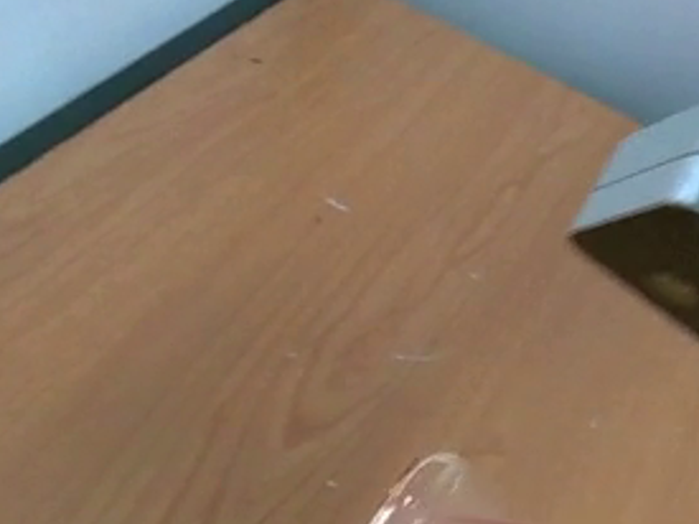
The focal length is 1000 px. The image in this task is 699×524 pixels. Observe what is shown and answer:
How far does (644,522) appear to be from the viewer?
0.418 m

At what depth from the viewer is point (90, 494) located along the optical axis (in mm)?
369

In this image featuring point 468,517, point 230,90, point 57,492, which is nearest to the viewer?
point 468,517

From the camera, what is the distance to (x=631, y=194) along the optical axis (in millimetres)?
169

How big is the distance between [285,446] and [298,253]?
11.7cm

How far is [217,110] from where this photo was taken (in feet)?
1.840

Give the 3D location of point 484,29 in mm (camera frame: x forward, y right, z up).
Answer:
(723, 94, 161)

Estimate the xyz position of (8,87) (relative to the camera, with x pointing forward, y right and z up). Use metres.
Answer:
(0.505, -0.169, 0.086)

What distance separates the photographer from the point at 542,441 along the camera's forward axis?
0.438 m

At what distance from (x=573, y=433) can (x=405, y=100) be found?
246mm

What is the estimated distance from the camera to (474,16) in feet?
2.367

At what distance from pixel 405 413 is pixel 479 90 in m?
0.270

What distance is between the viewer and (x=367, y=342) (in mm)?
458

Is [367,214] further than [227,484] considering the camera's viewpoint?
Yes

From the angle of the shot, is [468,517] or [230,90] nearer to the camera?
[468,517]

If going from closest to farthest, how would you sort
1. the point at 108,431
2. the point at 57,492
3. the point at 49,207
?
the point at 57,492
the point at 108,431
the point at 49,207

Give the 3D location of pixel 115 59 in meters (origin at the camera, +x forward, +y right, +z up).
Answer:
(0.578, -0.132, 0.113)

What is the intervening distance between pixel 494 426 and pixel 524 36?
35.7 centimetres

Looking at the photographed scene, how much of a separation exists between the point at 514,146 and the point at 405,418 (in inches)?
8.98

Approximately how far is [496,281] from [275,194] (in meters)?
0.121

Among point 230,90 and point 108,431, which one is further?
point 230,90

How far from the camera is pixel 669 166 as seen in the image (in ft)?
0.539

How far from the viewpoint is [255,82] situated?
1.927ft
